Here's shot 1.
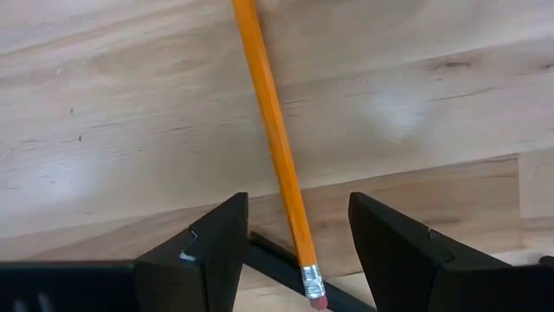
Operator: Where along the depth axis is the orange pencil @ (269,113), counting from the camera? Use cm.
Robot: 10.8cm
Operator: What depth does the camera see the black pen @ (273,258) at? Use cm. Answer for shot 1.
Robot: 12.2cm
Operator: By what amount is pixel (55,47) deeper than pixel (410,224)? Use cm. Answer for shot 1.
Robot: 3.4cm
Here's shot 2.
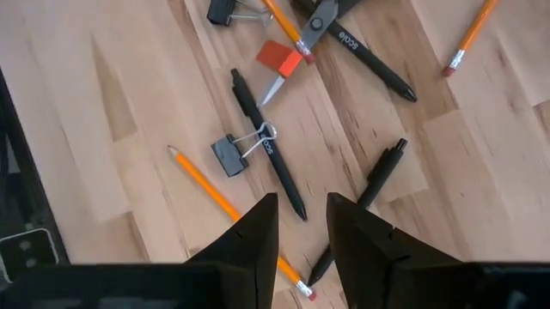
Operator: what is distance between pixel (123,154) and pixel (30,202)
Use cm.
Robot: 11.8cm
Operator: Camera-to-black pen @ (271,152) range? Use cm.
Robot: 23.6cm
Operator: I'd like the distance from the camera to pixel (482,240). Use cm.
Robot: 21.2cm
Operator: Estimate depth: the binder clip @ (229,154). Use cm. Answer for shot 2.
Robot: 23.9cm
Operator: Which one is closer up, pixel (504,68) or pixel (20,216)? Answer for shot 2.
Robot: Pixel (504,68)
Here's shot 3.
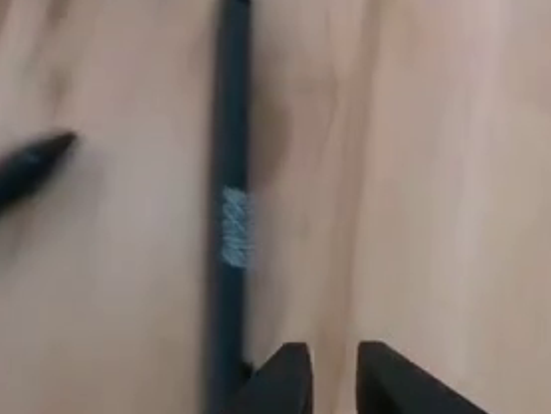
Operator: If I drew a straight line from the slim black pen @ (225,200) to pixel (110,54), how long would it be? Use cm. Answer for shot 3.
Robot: 4.7cm
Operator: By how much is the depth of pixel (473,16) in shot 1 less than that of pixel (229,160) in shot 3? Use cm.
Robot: 5.1cm
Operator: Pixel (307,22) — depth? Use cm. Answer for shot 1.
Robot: 10.8cm
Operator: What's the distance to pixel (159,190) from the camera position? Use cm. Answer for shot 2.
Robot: 26.6cm
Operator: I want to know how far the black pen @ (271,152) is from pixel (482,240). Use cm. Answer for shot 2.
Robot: 17.8cm
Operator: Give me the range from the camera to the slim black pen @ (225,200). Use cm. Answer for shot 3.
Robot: 15.3cm
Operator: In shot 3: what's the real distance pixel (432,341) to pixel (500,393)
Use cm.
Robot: 2.4cm
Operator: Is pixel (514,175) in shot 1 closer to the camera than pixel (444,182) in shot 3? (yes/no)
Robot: Yes
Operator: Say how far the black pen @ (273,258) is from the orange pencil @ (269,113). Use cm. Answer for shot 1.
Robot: 6.3cm
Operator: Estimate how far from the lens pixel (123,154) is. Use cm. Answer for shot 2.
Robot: 27.2cm
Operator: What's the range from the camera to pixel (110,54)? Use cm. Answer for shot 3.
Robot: 16.3cm
